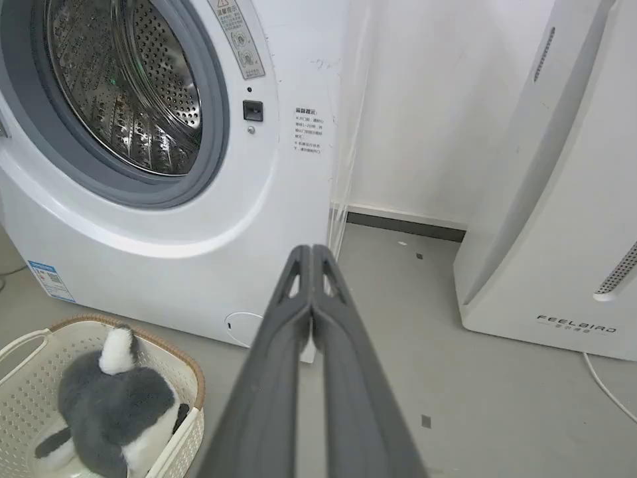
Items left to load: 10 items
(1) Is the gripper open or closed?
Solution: The gripper looks closed, with its finger tips together.
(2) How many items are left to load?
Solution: 10 items
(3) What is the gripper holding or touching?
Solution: The gripper does not appear to be holding or touching any object.
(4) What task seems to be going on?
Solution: It looks like a laundry task, perhaps moving a soft toy between the basket and the washing machine, though the direction isn't clear.
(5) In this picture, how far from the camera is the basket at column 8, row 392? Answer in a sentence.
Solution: In camera coordinates, the basket at column 8, row 392 has a depth of 45.0 centimeters.
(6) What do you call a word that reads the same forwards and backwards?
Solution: A word that reads the same forwards and backwards is called a palindrome.
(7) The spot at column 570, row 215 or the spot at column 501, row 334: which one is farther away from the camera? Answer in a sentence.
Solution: Between the spot at column 570, row 215 and the spot at column 501, row 334, the one lying at greater depth is the spot at column 501, row 334.
